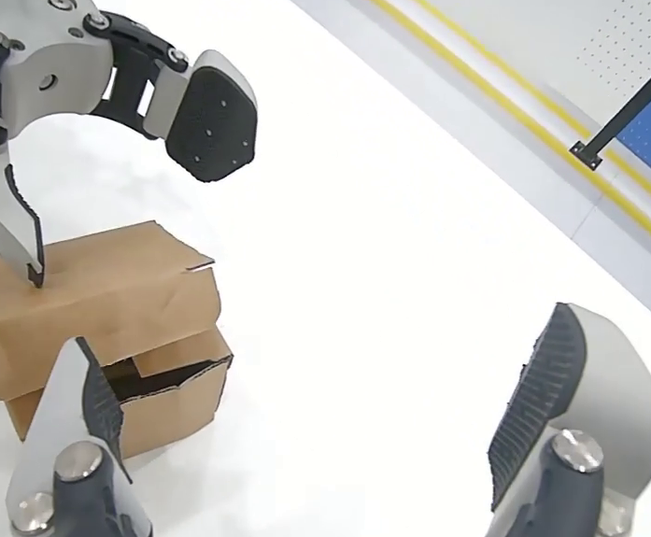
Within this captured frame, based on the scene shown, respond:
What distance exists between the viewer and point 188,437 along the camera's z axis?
0.824 feet

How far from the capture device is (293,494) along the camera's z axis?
25.2 cm

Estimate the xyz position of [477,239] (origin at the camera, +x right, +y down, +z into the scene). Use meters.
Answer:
(0.139, -0.020, 0.429)

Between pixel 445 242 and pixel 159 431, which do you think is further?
pixel 445 242

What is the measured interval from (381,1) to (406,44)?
29.4 cm

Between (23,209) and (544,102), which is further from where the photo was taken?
(544,102)

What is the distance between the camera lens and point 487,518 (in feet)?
0.919

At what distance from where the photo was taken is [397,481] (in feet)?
0.904

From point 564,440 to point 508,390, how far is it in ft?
0.957

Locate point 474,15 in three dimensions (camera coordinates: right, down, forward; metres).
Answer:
(0.656, -1.124, 2.068)

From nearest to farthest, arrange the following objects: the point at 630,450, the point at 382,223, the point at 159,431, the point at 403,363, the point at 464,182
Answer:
1. the point at 630,450
2. the point at 159,431
3. the point at 403,363
4. the point at 382,223
5. the point at 464,182

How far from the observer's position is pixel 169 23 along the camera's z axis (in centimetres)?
45.7

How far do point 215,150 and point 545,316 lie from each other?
32.3 cm

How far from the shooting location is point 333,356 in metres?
0.310

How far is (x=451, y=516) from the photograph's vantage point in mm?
274

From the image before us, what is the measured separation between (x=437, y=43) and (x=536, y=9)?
0.430m

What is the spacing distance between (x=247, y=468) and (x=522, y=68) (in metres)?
2.250

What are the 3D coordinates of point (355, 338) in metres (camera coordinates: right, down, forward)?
(0.018, 0.056, 0.323)

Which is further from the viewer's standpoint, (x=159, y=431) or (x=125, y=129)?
(x=125, y=129)

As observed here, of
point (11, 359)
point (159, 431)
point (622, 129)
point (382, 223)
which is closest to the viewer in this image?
point (11, 359)

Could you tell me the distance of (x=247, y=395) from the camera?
27.5 centimetres

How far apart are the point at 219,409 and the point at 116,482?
0.639 feet

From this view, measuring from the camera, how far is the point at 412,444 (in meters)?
0.293
